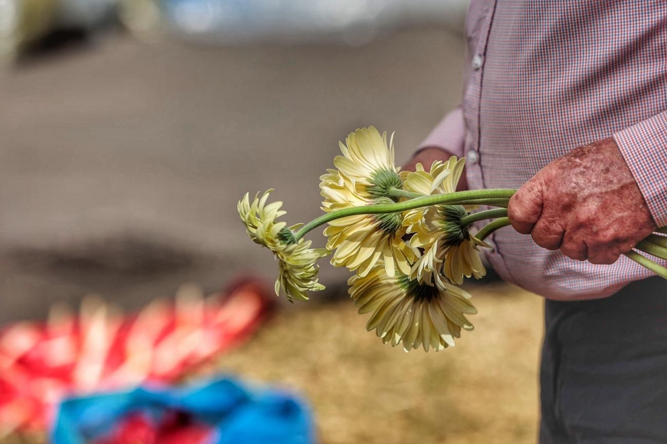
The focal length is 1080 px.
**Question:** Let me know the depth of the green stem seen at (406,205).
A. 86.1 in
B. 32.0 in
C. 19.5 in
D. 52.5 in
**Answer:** B. 32.0 in

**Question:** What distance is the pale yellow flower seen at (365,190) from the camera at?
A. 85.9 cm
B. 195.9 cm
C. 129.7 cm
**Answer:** A. 85.9 cm

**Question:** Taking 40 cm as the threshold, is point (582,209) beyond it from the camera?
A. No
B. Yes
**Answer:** B. Yes

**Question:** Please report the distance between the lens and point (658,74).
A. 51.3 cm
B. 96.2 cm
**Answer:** B. 96.2 cm

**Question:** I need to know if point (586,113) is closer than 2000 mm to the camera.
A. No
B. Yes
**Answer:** B. Yes

